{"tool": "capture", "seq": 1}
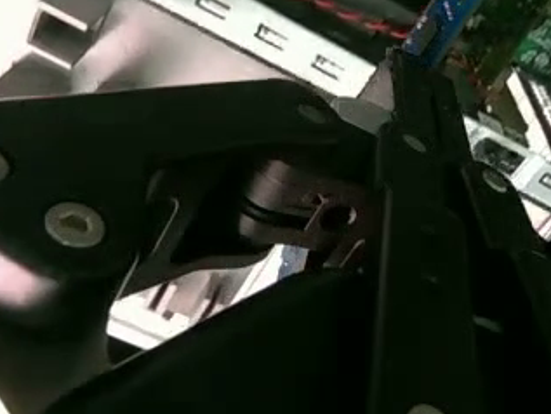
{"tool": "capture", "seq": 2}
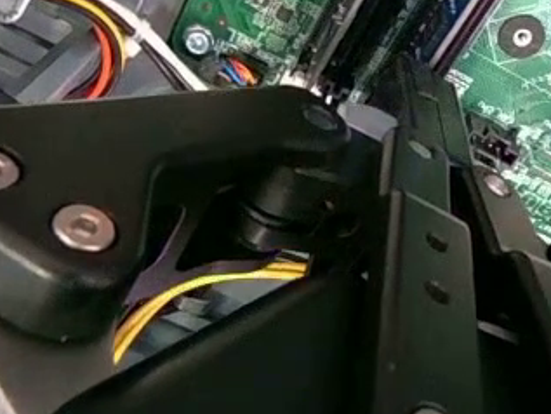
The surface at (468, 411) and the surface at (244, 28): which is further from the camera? the surface at (244, 28)
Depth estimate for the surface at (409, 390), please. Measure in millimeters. 66 mm
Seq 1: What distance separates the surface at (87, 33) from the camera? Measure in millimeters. 412 mm
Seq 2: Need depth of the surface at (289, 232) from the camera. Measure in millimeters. 112 mm
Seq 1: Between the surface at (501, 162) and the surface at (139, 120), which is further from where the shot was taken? the surface at (501, 162)
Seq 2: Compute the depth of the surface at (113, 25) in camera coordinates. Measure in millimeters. 166 mm
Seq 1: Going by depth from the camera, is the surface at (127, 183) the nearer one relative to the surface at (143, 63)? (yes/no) yes
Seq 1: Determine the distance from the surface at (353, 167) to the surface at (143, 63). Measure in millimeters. 333 mm
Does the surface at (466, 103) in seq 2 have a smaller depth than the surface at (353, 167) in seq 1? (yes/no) no
